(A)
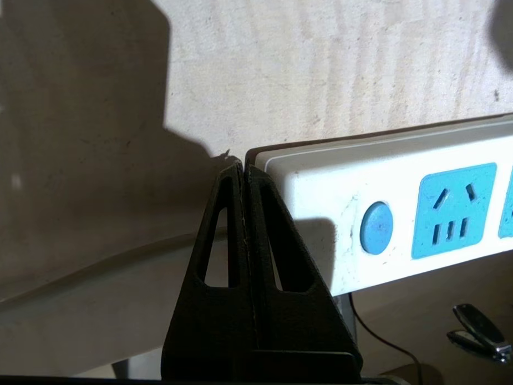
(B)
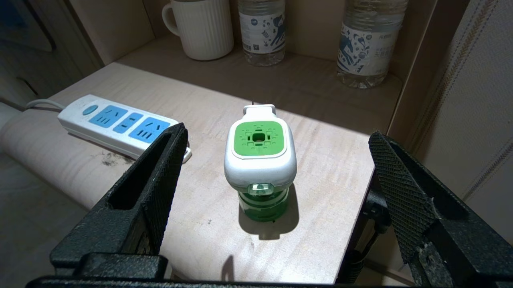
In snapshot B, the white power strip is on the left.
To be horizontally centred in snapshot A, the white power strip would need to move left.
